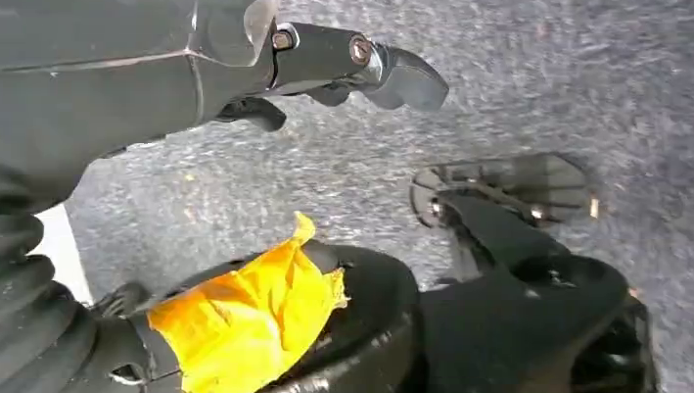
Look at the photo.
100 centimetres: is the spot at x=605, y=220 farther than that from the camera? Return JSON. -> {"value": false}
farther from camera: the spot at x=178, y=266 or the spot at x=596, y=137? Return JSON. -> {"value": "spot at x=178, y=266"}
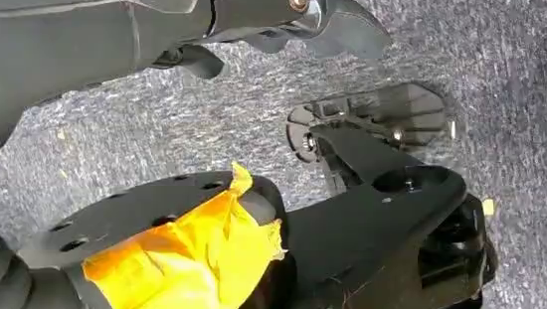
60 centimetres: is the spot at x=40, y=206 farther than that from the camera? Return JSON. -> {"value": true}
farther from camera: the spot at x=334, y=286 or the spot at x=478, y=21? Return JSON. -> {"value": "spot at x=478, y=21"}
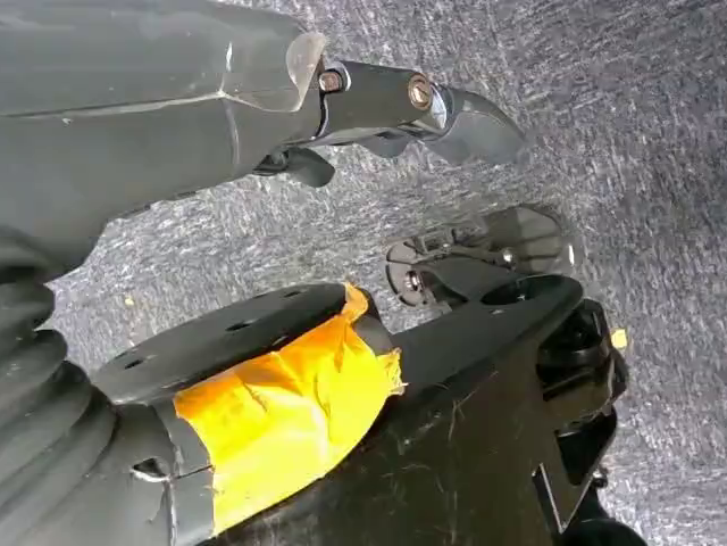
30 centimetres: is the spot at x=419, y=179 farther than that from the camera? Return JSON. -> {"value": true}
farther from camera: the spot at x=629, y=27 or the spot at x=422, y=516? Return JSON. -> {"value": "spot at x=629, y=27"}
